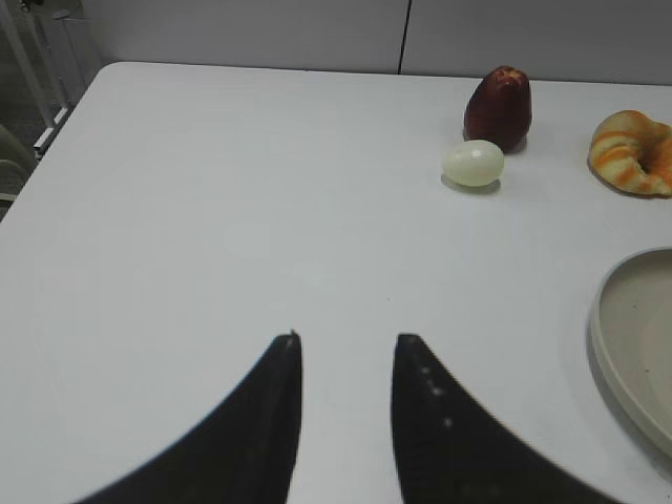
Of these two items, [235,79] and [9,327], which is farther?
[235,79]

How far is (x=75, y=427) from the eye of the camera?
33.4cm

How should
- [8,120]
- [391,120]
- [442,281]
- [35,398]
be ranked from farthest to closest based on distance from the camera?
[8,120]
[391,120]
[442,281]
[35,398]

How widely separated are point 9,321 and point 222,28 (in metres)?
0.408

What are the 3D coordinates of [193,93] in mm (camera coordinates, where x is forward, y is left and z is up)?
(609, 167, 165)

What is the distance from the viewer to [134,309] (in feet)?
1.296

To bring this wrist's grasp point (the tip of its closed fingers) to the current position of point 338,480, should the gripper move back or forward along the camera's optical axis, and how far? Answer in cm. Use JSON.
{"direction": "forward", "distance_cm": 19.5}

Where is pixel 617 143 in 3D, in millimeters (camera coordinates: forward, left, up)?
(512, -277, 90)

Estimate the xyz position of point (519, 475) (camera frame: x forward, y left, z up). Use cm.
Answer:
(6.8, -2.4, -3.1)

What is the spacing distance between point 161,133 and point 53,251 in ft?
0.576

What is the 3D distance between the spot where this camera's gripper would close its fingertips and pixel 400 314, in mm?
282

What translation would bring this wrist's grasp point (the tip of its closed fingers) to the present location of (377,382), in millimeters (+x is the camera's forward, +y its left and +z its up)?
(237, -26, -67)

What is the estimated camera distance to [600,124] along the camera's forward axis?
0.581m

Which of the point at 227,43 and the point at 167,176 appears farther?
the point at 227,43

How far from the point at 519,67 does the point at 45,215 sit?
1.857 feet

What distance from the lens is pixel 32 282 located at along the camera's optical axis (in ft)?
1.346

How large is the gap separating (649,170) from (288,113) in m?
0.382

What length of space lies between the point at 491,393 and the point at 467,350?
0.113ft

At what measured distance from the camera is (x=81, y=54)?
0.682 meters

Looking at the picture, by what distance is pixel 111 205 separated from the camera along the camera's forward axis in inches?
18.60

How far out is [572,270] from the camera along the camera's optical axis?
43.6 cm

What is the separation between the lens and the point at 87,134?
54.6cm

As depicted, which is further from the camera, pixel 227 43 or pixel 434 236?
pixel 227 43

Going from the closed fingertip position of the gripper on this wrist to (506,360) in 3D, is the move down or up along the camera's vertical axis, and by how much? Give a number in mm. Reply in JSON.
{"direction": "down", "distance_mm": 55}

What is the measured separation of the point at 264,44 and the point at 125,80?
0.565 feet

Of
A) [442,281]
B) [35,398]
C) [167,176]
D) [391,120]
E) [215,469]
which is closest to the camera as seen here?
[215,469]

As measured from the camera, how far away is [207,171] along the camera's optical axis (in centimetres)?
50.9
